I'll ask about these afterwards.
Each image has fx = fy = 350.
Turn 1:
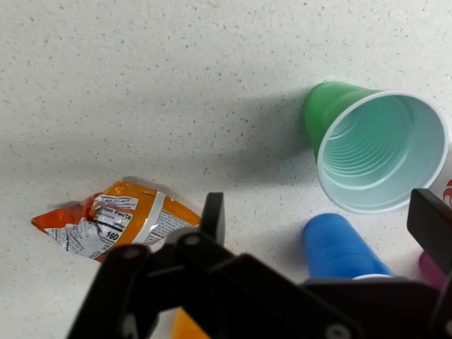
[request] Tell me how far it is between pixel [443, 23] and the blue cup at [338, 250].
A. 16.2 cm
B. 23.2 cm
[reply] B
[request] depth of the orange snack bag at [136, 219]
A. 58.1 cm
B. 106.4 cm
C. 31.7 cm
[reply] C
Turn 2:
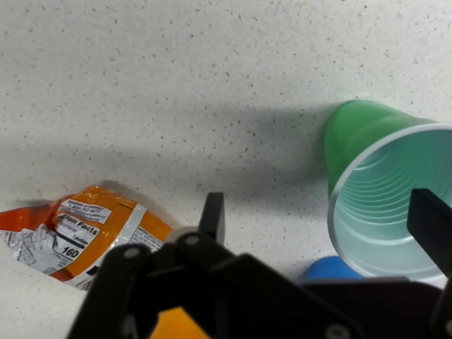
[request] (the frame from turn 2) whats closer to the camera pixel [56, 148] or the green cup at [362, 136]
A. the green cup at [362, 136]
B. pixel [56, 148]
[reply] A
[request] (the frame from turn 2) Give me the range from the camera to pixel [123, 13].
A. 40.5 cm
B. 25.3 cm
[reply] B
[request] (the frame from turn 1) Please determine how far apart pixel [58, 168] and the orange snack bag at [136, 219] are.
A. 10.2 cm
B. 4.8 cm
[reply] A
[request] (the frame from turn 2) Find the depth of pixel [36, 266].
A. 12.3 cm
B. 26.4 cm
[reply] B
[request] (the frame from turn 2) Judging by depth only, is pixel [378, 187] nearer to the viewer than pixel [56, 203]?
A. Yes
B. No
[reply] A
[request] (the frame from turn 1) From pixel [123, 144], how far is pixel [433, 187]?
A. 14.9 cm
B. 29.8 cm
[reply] B
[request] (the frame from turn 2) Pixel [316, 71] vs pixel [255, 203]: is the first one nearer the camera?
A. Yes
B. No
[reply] A
